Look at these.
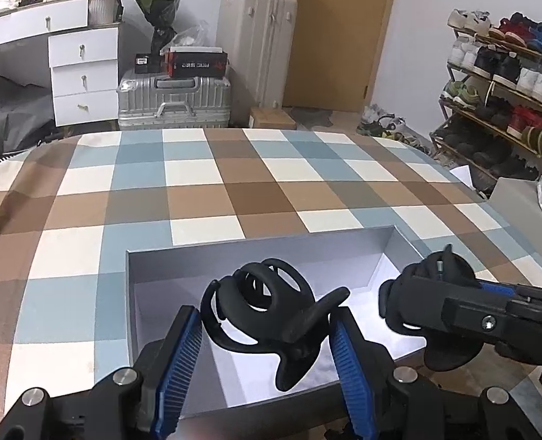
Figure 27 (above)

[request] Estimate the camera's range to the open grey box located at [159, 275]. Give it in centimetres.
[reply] 17.4 cm
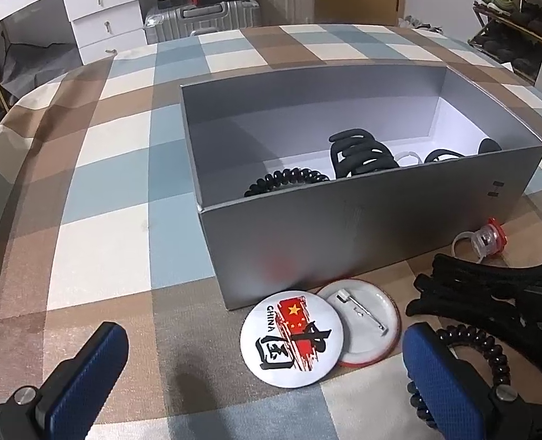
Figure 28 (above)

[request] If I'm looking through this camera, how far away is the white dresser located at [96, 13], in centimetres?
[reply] 108.4 cm
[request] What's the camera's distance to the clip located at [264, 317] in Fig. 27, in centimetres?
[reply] 10.4 cm
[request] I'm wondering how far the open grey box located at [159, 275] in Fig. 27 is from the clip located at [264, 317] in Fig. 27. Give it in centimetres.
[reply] 9.3 cm
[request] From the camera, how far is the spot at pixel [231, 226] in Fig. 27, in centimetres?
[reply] 29.7 cm
